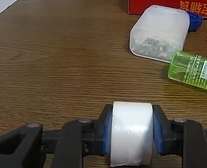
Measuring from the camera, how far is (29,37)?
332 millimetres

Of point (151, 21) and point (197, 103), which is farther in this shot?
point (151, 21)

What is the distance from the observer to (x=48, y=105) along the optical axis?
22.0 cm

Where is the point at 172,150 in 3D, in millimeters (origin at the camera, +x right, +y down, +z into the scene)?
(31, 31, 102)

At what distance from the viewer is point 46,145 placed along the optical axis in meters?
0.100

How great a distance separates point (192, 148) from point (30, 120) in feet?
0.519

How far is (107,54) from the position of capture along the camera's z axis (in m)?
0.293

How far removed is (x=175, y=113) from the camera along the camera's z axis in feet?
0.691

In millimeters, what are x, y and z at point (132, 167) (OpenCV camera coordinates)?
(19, 62, 165)

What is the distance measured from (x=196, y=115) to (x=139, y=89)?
6.4 cm

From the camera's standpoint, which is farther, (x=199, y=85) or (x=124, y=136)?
(x=199, y=85)

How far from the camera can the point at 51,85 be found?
243mm

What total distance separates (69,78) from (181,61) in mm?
118

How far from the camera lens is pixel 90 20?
37.8 cm

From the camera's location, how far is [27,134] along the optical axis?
93 millimetres

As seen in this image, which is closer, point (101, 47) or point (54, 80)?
point (54, 80)

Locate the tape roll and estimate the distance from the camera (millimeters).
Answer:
(132,133), 128 millimeters

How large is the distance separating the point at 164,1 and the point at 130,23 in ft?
0.245
